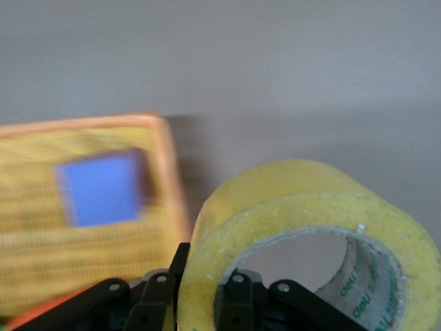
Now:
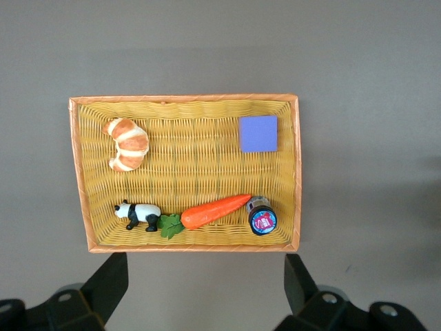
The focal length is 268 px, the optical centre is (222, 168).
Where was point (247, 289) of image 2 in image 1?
out of view
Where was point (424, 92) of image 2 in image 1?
[398, 81]
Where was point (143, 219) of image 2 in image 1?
out of view
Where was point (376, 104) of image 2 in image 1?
[321, 109]
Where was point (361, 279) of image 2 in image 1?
out of view
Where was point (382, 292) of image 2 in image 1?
out of view
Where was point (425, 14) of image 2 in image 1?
out of view
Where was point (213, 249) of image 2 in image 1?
out of view
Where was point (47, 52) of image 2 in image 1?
out of view
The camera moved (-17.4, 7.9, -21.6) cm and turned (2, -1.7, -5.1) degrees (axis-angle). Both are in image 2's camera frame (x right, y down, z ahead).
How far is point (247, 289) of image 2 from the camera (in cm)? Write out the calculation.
In image 1: out of view, so can't triangulate
Estimated depth ≈ 58.1 cm
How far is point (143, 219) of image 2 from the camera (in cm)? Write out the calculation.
In image 1: out of view, so can't triangulate
Estimated depth ≈ 51.2 cm
